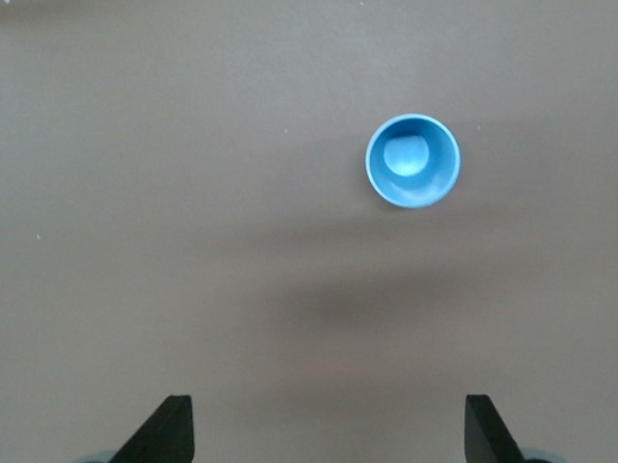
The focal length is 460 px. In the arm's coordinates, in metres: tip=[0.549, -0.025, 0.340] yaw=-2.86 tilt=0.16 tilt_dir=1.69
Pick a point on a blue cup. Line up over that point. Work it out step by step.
Blue cup: pixel (412, 153)
Where the gripper would land: (358, 207)
Error right in the image ≈ 0.057 m
Error up in the image ≈ 0.058 m
Image right, in the arm's axes = (cos(yaw), sin(yaw)) = (cos(-2.86), sin(-2.86)) = (-0.961, -0.278)
Image up, in the arm's axes = (-sin(yaw), cos(yaw)) = (0.278, -0.961)
Move = error right × image right + error up × image up = 0.057 × (-0.961, -0.278) + 0.058 × (0.278, -0.961) = (-0.039, -0.072) m
Target = tip + move = (0.549, -0.025) + (-0.039, -0.072) = (0.510, -0.097) m
Distance to move = √((-0.039)² + (-0.072)²) = 0.082 m
Lined up to begin with (within 0.02 m)? 0.082 ≥ 0.02, so no
